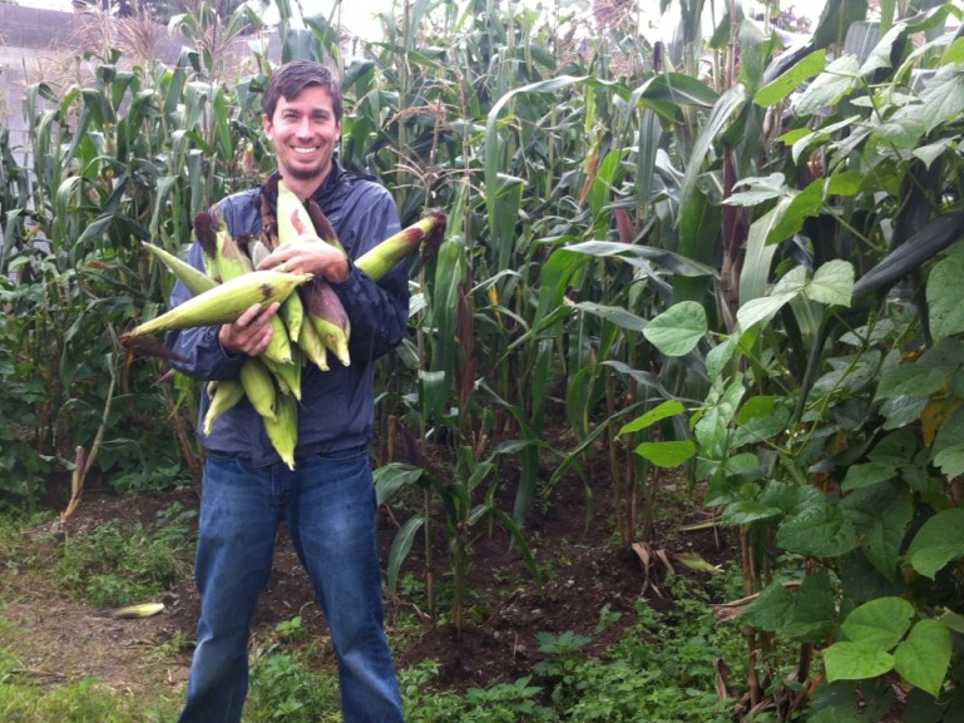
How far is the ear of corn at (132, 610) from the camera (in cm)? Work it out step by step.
Endpoints: (107, 616), (165, 606)
Physical size ≈ 22.2 cm
Apparent size = √((165 - 107)² + (616 - 606)²) = 59 px
Focal length ≈ 1020 px
Distance = focal length × physical size / apparent size = 1020 × 22.2 / 59 = 383.8 cm
